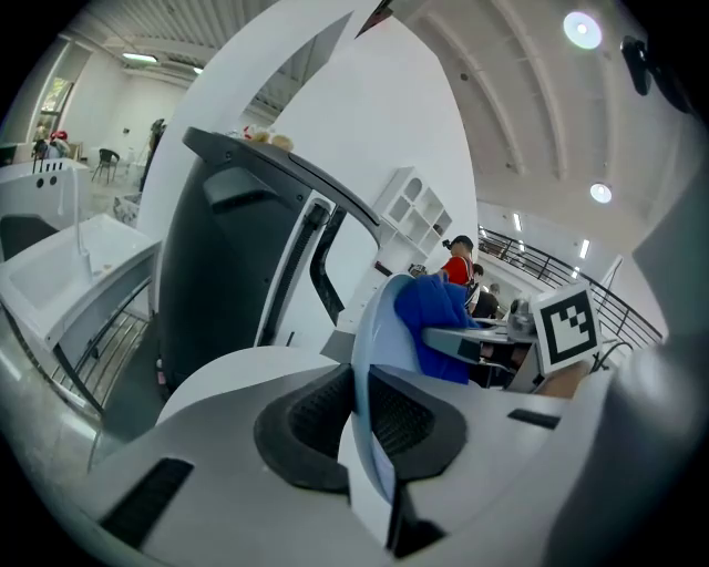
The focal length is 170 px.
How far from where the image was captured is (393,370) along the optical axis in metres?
0.095

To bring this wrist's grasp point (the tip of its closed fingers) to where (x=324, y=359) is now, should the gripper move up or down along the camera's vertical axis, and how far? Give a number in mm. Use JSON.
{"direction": "down", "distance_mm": 154}

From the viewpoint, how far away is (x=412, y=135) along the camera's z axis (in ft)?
4.979

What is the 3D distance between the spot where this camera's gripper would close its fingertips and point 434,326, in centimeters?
12.0

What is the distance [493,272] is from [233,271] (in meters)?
6.260

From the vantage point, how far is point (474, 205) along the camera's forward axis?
7.811ft

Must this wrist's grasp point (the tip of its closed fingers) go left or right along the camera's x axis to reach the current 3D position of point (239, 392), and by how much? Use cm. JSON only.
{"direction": "left", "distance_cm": 6.2}

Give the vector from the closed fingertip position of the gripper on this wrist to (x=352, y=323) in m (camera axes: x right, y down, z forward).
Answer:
(-0.032, 0.388, 1.675)

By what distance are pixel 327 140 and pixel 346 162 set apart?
29.3 centimetres

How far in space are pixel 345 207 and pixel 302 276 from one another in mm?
225

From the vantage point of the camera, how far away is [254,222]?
1.124 ft

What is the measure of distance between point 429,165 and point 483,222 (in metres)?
4.928

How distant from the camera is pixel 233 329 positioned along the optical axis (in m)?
0.428

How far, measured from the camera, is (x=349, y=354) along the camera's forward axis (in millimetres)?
1550

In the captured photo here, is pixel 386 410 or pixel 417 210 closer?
pixel 386 410

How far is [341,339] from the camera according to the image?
1.674 meters

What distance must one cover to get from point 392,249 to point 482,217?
17.297 ft

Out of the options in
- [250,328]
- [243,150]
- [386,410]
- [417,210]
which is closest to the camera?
[386,410]

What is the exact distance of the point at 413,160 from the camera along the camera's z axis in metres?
1.683

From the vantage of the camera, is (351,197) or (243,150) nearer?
(243,150)

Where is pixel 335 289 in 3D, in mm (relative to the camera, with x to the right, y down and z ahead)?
(-68, 21, 567)

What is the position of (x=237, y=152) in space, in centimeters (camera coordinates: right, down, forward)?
(-24.7, -27.7, 25.5)

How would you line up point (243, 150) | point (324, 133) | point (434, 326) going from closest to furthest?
point (434, 326) → point (243, 150) → point (324, 133)

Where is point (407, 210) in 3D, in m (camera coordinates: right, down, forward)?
(0.586, -0.819, 1.756)

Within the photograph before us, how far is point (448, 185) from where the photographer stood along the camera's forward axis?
2.005m

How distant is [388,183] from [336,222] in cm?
171.2
